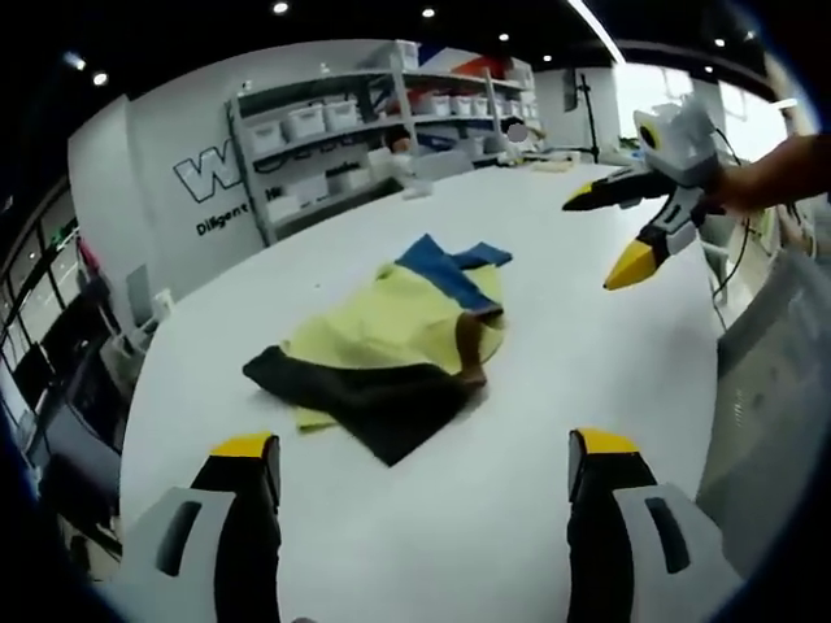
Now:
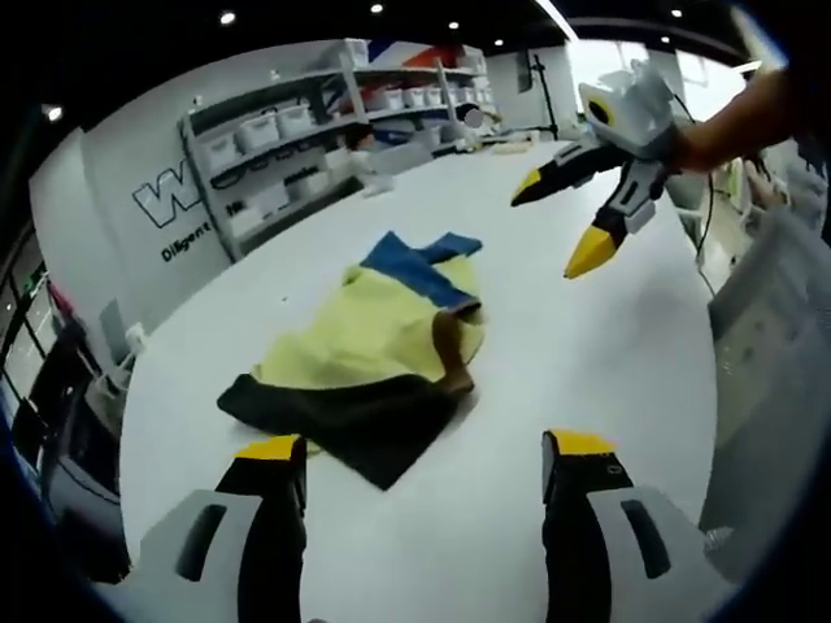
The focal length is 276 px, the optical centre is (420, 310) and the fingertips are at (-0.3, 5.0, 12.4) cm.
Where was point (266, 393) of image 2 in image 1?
[293, 366]
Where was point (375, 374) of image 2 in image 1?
[399, 360]
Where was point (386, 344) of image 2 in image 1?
[411, 337]
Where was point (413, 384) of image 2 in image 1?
[429, 374]
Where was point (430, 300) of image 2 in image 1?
[457, 302]
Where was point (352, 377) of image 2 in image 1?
[377, 360]
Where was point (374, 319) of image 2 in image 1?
[402, 314]
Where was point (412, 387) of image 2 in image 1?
[427, 376]
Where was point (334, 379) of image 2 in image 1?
[360, 361]
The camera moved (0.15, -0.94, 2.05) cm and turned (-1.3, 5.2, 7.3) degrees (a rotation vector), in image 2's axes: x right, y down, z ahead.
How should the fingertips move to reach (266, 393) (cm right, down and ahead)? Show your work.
In image 1: (293, 366)
Lens distortion: too large to triangulate
Estimated depth ≈ 22.8 cm
Right of the camera ≈ -14.9 cm
Down from the camera ≈ 8.0 cm
From the fingertips = (right, down, depth) - fingertips = (-14.9, 8.0, 22.8) - (-0.3, 5.0, 12.4) = (-14.6, 3.0, 10.4) cm
Between the fingers? no
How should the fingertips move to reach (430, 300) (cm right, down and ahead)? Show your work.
In image 1: (457, 302)
Lens distortion: small
With the camera's turn undone = (457, 302) rotated by (1.3, -5.2, -7.3) degrees = (430, 293)
Disparity in y = 293 - 300 = -7 px, too small to triangulate
Estimated depth ≈ 31.1 cm
Right of the camera = (x - centre x) · depth / focal length = (430 - 420) · 31.1 / 276 = 1.1 cm
Down from the camera = (y - centre y) · depth / focal length = (300 - 310) · 31.1 / 276 = -1.1 cm
From the fingertips = (right, down, depth) - fingertips = (1.1, -1.1, 31.1) - (-0.3, 5.0, 12.4) = (1.4, -6.1, 18.7) cm
Between the fingers? no
